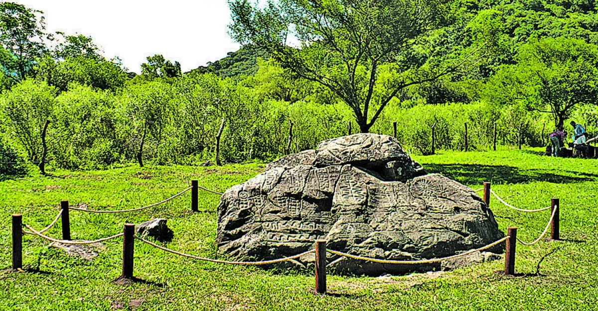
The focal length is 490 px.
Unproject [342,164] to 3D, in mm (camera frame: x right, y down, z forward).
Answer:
(783, 161, 8812)

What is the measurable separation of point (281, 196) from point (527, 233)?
505 cm

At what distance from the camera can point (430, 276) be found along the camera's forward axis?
7.10 metres

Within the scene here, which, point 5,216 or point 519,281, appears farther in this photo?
point 5,216

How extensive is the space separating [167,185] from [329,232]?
8.99 m

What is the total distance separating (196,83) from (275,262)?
63.4 feet

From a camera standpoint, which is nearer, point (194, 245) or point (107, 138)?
point (194, 245)

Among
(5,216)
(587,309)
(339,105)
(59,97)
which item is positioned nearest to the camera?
(587,309)

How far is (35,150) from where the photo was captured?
19.2 metres

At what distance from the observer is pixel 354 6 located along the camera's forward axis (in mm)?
18406

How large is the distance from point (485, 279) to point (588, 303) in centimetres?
126

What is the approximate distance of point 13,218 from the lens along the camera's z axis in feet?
22.3

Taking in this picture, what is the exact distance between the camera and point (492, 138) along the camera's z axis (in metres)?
32.7

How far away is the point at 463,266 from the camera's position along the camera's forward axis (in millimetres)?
7477

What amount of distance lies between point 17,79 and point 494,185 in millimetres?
32878

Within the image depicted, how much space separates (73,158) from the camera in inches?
806

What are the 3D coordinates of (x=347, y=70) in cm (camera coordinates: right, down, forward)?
(201, -350, 2028)

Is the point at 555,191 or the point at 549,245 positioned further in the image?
the point at 555,191

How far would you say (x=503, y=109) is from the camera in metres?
32.0

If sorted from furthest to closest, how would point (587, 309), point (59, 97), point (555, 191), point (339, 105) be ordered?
point (339, 105) > point (59, 97) > point (555, 191) > point (587, 309)

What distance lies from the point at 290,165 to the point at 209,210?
3.25m

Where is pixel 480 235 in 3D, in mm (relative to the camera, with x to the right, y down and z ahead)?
(2952, 1307, 7992)

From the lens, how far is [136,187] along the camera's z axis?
48.5 ft
